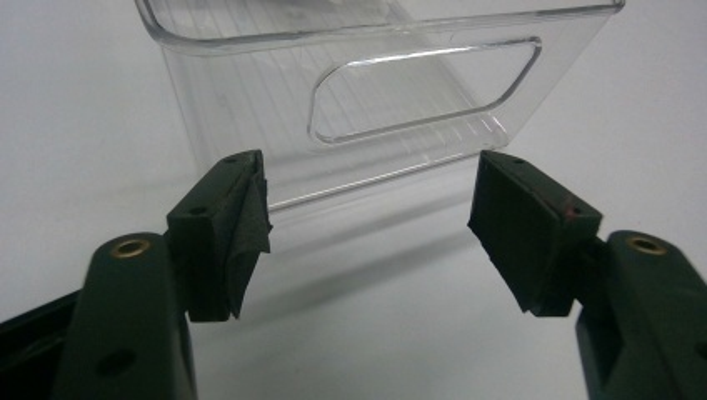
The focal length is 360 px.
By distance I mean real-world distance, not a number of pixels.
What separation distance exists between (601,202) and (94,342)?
0.211 m

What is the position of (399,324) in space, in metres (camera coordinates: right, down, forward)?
(0.017, 0.045, 0.130)

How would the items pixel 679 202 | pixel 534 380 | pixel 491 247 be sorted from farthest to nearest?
pixel 679 202 → pixel 534 380 → pixel 491 247

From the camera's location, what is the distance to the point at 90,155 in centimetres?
14.3

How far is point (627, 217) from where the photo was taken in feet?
0.592

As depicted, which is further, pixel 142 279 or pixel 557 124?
pixel 557 124

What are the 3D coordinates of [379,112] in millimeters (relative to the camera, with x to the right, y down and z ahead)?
(14, -45, 187)

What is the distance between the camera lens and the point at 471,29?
0.102 metres

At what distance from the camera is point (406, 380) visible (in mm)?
120

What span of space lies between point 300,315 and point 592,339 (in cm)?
8.6

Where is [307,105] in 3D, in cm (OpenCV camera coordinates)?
(-1.3, -2.7, 10.5)

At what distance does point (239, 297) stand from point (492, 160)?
0.075 metres

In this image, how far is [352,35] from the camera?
0.086 metres

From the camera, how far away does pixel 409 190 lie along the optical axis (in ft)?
0.537

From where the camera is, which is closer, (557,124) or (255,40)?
(255,40)

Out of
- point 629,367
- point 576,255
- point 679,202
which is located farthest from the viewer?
point 679,202

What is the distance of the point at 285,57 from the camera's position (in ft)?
0.276

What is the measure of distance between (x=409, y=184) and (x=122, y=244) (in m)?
0.120

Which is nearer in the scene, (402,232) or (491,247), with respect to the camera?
(491,247)

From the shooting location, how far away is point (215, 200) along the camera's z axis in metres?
0.076

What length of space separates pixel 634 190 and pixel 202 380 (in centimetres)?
22.3

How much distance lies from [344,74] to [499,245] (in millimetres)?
138

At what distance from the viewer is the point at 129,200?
136 mm
